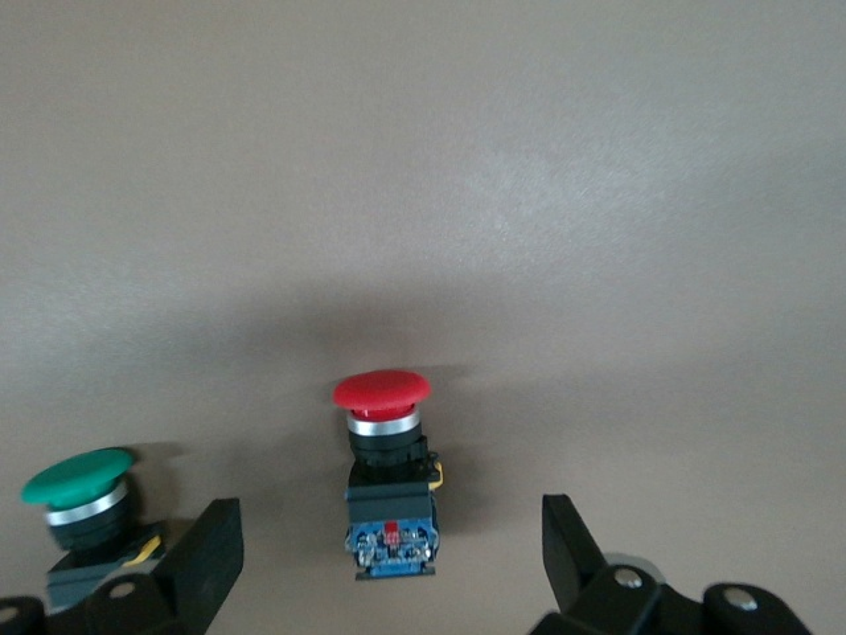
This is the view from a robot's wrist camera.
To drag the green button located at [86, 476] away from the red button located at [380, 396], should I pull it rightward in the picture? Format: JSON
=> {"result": "no"}
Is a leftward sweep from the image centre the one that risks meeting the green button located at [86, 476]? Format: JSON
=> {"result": "yes"}
